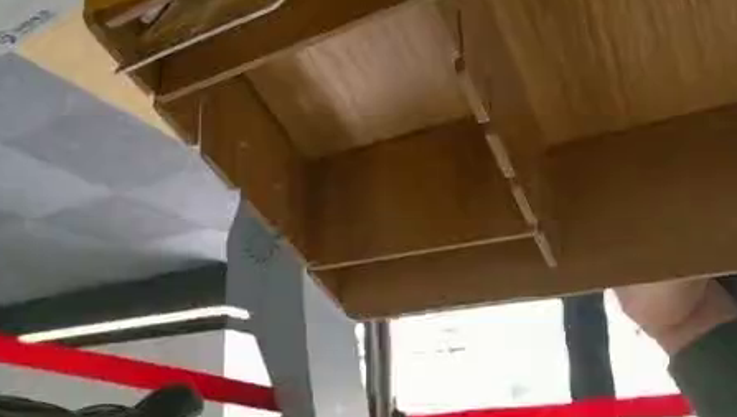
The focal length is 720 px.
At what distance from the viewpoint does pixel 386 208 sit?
297mm

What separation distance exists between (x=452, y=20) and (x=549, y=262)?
0.107 metres

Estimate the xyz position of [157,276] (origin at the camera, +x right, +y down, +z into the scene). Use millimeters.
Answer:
(-1035, 329, 3385)

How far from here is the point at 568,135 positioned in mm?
294

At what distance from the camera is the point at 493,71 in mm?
244

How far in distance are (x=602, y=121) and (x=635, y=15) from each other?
46 mm

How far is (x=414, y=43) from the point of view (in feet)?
0.884

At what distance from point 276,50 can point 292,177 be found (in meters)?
0.097

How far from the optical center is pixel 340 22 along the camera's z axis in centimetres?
20.9

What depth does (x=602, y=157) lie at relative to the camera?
11.32 inches

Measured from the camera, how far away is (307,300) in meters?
1.374

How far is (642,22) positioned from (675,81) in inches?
1.15

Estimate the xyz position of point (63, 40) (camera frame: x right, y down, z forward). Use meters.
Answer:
(-0.150, -0.083, 0.342)

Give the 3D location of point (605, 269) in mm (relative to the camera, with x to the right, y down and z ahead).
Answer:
(86, 23, 272)

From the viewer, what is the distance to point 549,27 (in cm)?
25.7

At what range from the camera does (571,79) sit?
274 mm

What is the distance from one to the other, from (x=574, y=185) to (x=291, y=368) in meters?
1.104

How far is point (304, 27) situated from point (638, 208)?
141mm
